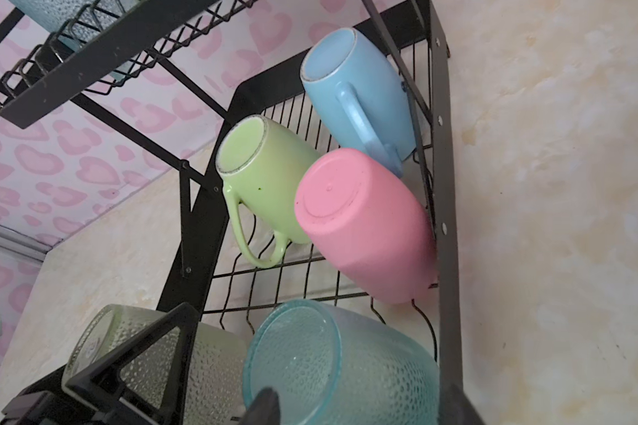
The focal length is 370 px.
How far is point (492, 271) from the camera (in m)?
0.29
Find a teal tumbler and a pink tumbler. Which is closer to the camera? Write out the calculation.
Teal tumbler: at (352, 377), depth ≈ 16.8 cm
Pink tumbler: at (363, 218), depth ≈ 21.7 cm
Compare the depths: 16.8 < 21.7
Answer: teal tumbler
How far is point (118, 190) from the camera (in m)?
0.74
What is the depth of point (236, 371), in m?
0.28
